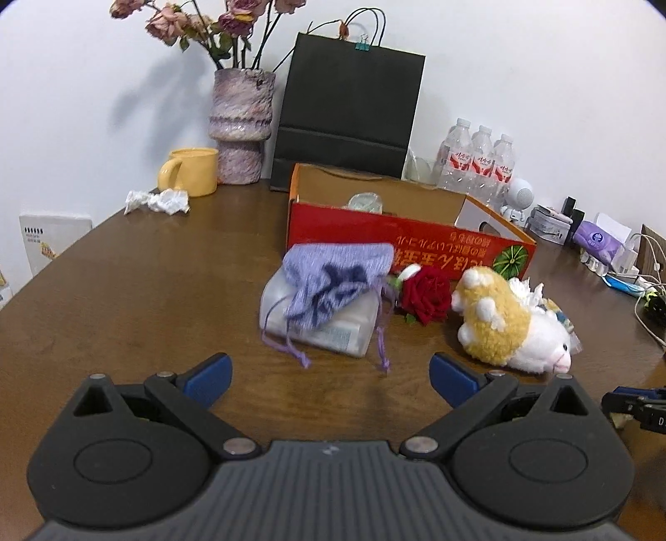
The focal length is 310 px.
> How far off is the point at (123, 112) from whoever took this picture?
Its depth is about 23.2 inches.
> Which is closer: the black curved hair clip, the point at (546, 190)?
I can't find the black curved hair clip in this picture.
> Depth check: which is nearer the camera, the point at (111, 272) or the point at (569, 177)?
The point at (111, 272) is in front.
